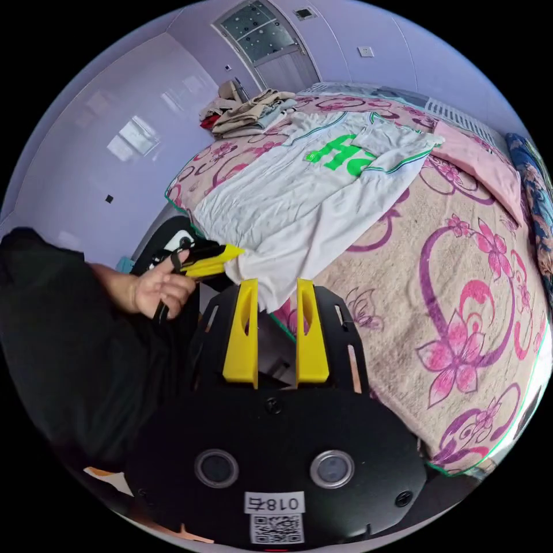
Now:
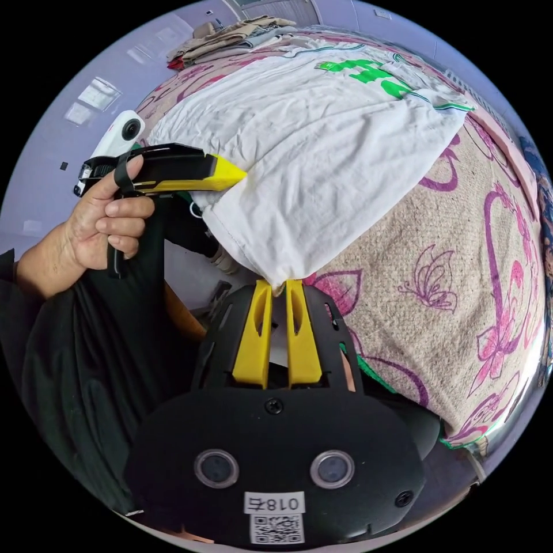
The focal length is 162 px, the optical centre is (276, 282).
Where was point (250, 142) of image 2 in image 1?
[257, 234]
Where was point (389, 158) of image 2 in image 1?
[331, 238]
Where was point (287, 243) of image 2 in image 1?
[272, 293]
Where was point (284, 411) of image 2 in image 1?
on the gripper
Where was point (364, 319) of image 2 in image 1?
hidden
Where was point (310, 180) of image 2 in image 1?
[285, 259]
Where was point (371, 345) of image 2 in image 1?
hidden
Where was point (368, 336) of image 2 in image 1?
hidden
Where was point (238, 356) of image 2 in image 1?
moved
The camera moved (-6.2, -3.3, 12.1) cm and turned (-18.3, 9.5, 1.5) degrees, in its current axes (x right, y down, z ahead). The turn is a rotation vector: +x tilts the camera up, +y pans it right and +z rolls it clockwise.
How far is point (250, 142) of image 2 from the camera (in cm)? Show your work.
Match in image 1: (257, 234)
Lens distortion: too large to triangulate
Depth by eye ≈ 14.2 cm
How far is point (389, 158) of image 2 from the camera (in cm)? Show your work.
Match in image 1: (331, 238)
Lens distortion: too large to triangulate
Depth by eye ≈ 10.5 cm
